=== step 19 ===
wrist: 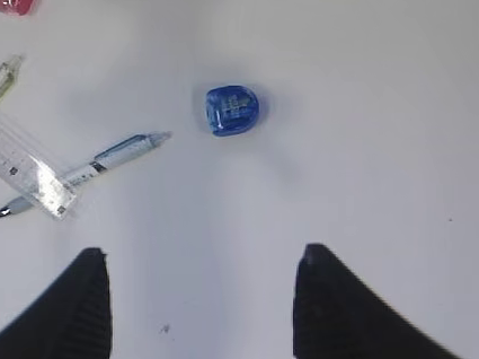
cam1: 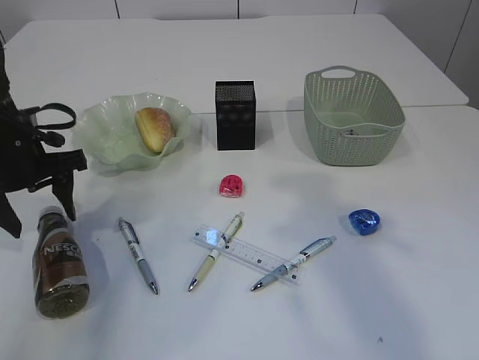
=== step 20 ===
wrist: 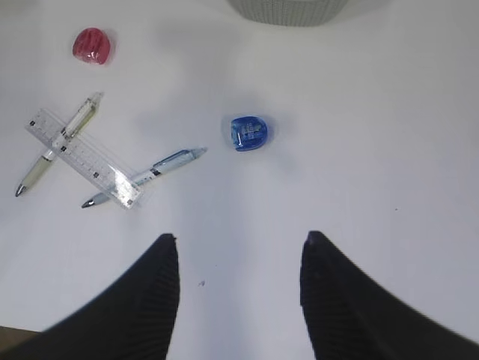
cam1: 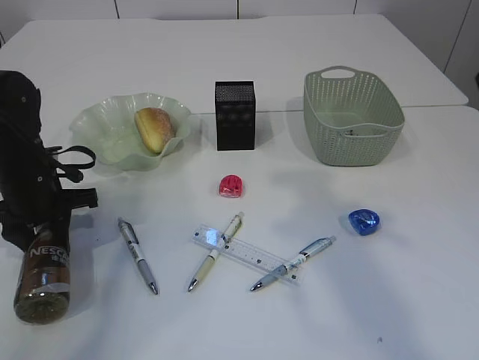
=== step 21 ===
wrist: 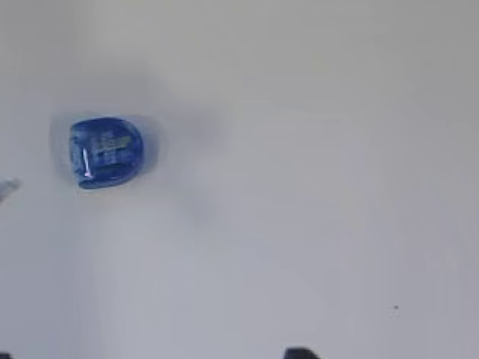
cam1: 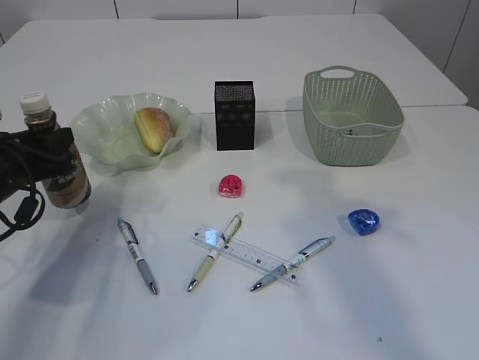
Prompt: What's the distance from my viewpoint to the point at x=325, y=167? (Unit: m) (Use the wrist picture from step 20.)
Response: 0.41 metres

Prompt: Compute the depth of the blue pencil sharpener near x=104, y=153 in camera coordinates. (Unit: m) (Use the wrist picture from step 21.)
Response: 0.39 metres

